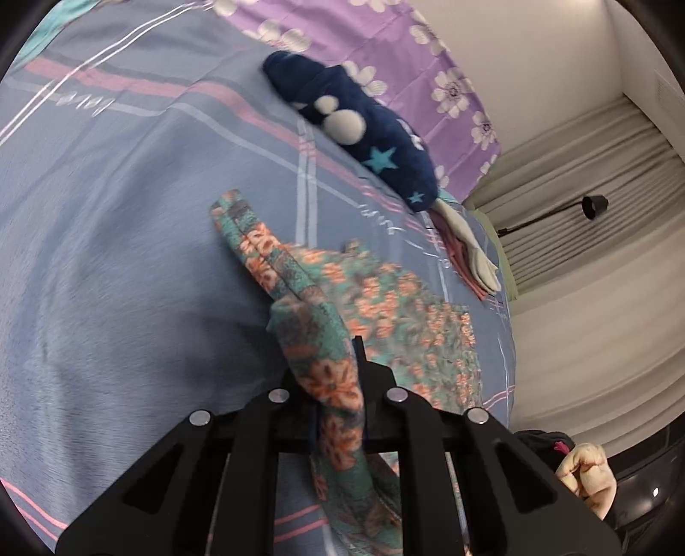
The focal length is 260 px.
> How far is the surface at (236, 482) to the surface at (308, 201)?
0.214 m
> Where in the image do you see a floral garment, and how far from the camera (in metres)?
(385, 308), 0.228 m
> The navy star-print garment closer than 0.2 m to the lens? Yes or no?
No
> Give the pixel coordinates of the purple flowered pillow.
(407, 64)
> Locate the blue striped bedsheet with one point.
(129, 214)
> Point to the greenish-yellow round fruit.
I can't spot any greenish-yellow round fruit.
